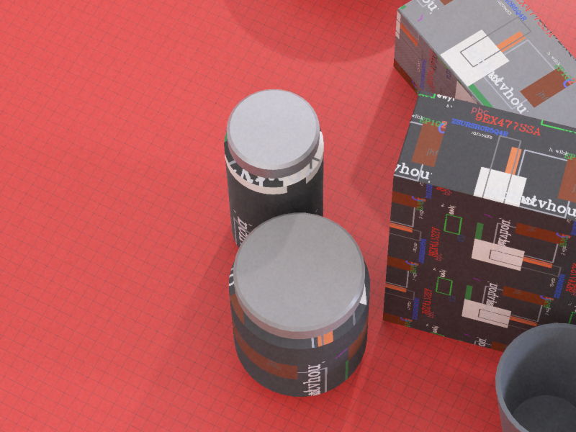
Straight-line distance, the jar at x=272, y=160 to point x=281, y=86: 19 cm.
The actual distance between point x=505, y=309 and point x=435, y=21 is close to 21 cm.
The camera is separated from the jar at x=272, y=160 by 110 cm.
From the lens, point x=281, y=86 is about 128 cm away.
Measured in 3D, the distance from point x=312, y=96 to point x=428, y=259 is 22 cm.
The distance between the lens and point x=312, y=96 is 128 cm.
